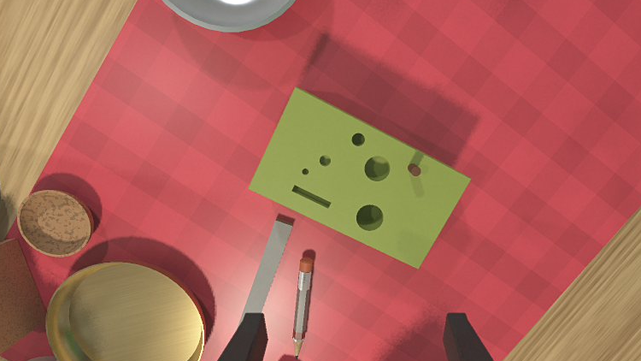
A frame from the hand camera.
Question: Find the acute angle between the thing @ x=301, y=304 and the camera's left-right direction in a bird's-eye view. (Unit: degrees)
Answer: 84

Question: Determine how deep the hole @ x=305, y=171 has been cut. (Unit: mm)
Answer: 4

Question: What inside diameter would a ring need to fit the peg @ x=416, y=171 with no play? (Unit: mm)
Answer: 6

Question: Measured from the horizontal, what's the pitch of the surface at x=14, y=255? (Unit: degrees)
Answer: 90

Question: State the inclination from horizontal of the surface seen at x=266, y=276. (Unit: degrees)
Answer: 0

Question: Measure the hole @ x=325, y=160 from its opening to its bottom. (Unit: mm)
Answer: 5

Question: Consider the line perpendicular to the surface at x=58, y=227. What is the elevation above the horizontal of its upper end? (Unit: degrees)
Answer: 90

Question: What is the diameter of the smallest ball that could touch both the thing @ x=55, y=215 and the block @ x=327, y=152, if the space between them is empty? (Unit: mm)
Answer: 129

